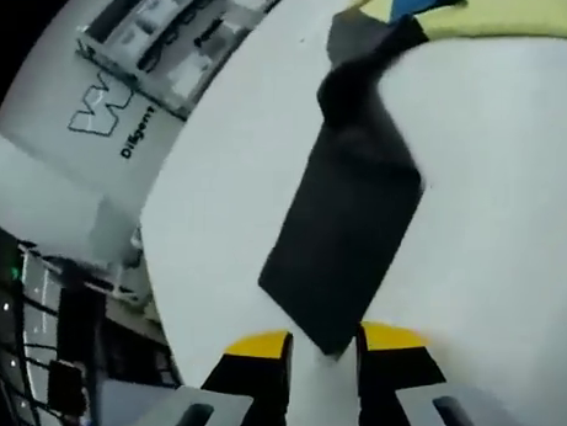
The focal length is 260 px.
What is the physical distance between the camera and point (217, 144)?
42.4cm

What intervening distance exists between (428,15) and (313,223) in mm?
214

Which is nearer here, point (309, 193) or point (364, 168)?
point (364, 168)

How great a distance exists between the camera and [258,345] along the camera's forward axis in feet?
0.309

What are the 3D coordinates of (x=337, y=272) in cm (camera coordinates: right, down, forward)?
(3.0, 3.4, 14.4)

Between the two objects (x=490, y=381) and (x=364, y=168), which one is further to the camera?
(x=364, y=168)

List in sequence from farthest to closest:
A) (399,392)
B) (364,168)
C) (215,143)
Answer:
(215,143)
(364,168)
(399,392)

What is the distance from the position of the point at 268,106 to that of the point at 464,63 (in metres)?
0.249

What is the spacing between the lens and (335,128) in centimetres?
18.1

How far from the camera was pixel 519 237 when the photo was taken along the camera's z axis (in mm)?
77

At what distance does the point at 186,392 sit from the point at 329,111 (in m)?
0.176

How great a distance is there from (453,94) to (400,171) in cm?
6.6

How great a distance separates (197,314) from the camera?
0.832 feet

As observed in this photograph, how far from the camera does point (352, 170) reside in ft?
0.539

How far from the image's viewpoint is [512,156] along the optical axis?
8.9 centimetres

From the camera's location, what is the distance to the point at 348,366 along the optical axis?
11.6 centimetres

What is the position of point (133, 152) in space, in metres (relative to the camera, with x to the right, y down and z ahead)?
(-1.413, -0.545, 2.100)

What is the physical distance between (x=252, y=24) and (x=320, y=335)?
200.5cm

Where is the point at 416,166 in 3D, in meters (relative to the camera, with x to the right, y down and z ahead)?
(0.074, -0.026, 0.132)

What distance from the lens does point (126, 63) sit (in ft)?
4.535

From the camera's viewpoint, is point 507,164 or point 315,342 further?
point 315,342

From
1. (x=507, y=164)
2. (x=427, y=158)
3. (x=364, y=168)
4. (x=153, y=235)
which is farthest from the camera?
(x=153, y=235)

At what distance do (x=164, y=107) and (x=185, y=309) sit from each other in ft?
7.893
